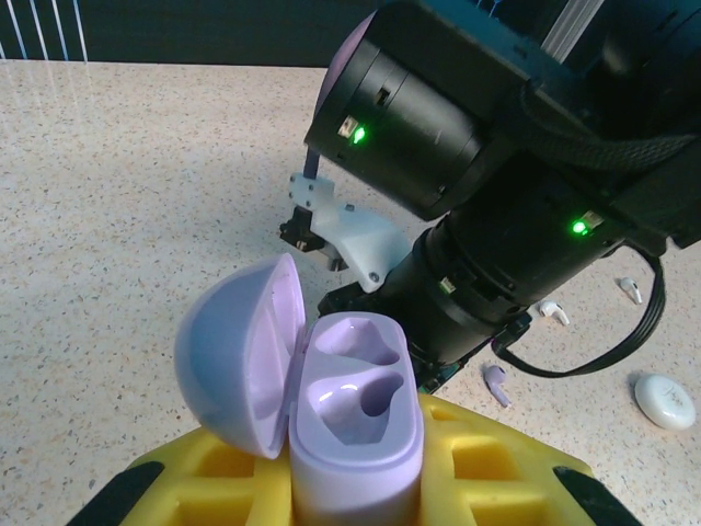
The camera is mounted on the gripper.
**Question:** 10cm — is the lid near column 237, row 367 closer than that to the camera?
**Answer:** Yes

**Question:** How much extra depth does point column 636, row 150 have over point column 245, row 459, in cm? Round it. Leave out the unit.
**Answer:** 5

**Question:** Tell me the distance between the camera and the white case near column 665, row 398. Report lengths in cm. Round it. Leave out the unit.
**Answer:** 37

